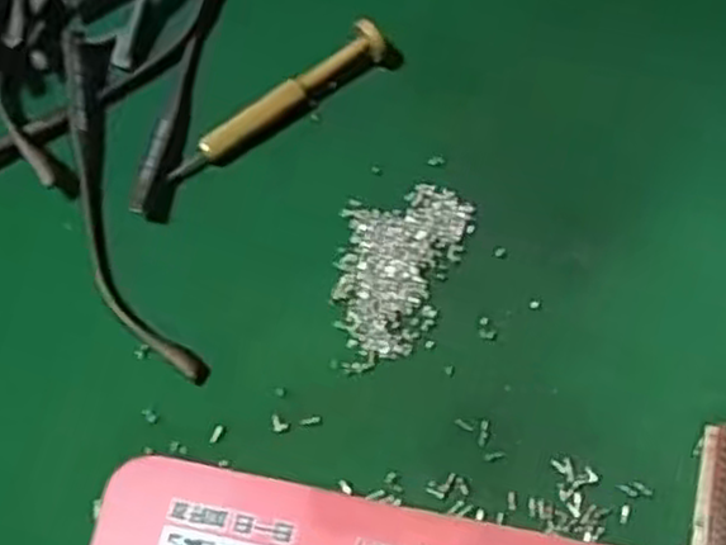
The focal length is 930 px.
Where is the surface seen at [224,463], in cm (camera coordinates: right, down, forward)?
(-4.3, 5.9, 28.3)

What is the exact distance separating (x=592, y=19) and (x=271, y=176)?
137 millimetres

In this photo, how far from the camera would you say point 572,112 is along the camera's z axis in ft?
1.100

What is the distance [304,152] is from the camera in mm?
325

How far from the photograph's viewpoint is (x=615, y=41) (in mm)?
351

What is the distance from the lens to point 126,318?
30.2 cm

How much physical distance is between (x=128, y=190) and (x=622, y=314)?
0.557ft

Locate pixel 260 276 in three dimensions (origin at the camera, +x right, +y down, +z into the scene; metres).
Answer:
(-0.034, 0.002, 0.310)

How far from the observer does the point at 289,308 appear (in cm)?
30.5

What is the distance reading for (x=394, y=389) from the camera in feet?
0.964

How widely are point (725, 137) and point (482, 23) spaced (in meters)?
0.097

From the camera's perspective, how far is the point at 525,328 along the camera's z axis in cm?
30.3

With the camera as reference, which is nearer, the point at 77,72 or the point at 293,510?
the point at 293,510

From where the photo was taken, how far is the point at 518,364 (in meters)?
0.299

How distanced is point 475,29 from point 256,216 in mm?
111

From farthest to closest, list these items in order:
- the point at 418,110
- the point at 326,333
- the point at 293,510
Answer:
the point at 418,110 > the point at 326,333 > the point at 293,510

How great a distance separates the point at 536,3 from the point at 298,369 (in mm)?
169

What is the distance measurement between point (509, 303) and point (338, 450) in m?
0.074

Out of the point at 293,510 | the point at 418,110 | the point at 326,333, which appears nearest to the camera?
the point at 293,510

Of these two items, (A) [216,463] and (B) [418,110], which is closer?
(A) [216,463]

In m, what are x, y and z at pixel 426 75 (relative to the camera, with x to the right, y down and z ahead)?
(0.023, -0.071, 0.341)

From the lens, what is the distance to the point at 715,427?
289 mm
